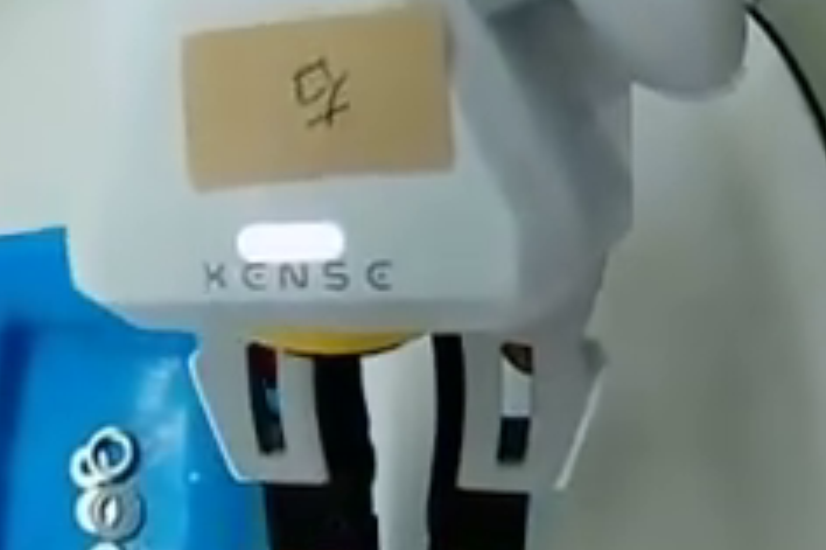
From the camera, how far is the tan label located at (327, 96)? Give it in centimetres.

Roughly 6.5 cm

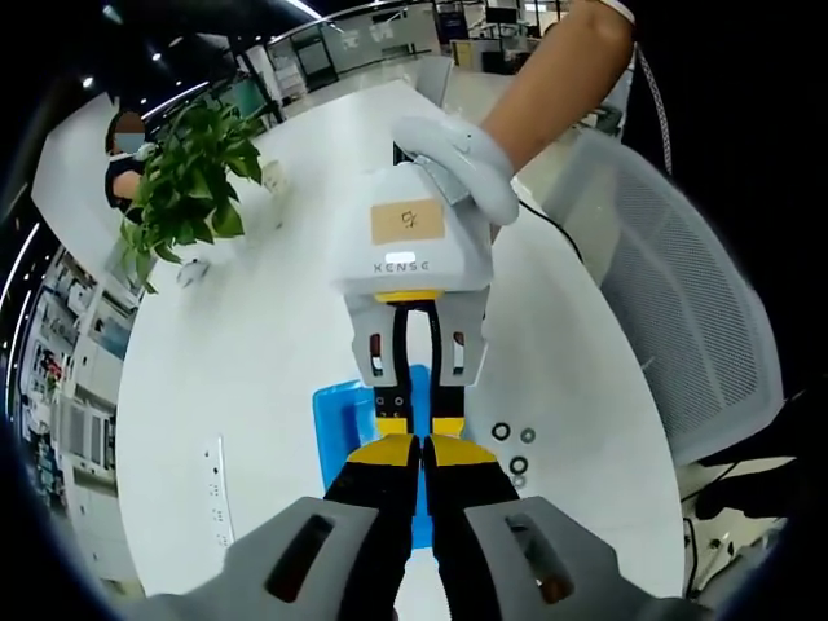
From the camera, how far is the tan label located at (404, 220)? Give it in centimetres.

Roughly 9.2 cm

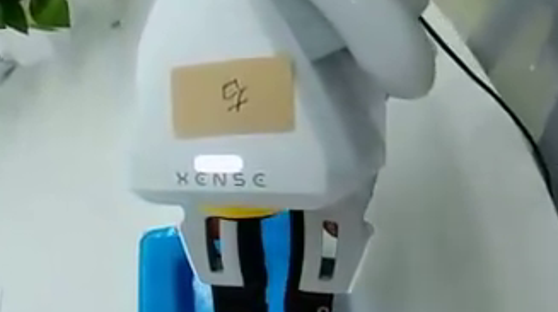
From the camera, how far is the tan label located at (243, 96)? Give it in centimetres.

Roughly 6.9 cm

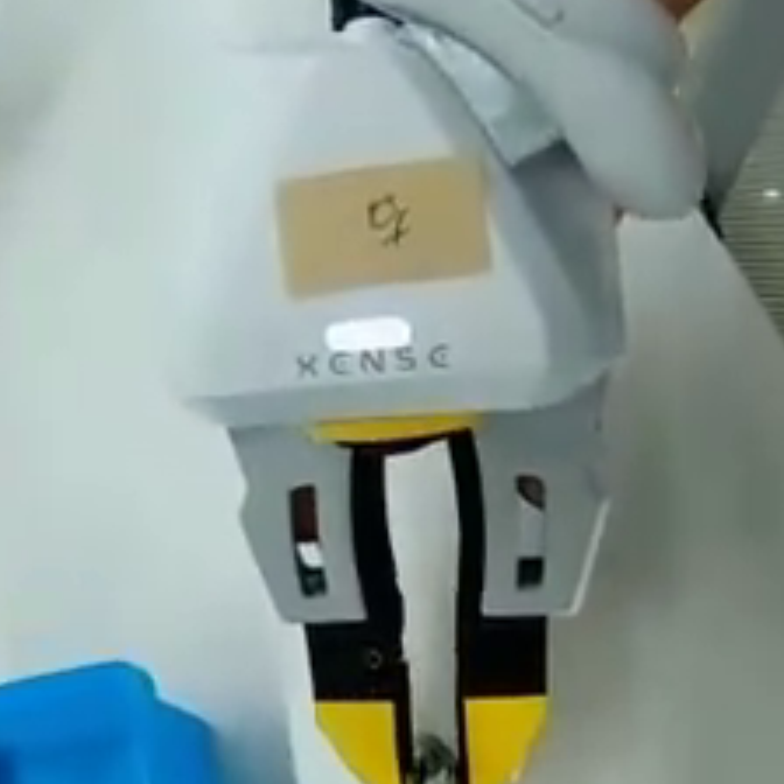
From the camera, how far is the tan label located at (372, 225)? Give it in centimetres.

Roughly 8.5 cm

